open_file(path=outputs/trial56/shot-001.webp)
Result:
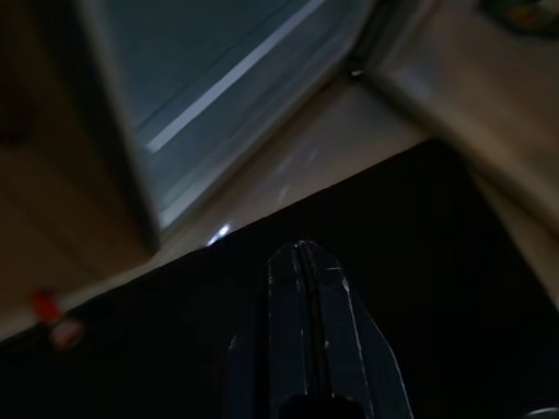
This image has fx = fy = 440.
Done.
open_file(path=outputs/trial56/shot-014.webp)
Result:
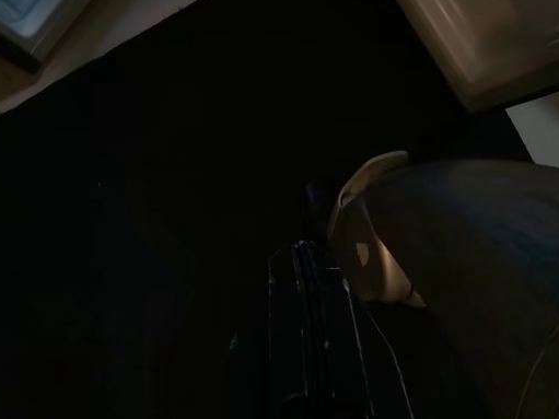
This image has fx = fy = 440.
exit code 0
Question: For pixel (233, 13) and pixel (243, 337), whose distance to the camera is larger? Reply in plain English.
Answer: Of pixel (233, 13) and pixel (243, 337), the one farther from the camera is pixel (233, 13).

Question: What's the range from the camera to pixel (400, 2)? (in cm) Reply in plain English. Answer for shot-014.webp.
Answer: The distance between the lens and pixel (400, 2) is 62.2 centimeters.

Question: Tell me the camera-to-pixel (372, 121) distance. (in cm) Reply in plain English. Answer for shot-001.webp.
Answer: Pixel (372, 121) is at a depth of 80.7 centimeters.

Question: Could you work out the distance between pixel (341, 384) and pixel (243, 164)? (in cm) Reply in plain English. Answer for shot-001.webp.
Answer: The estimated distance from pixel (243, 164) to pixel (341, 384) is 62.2 centimeters.

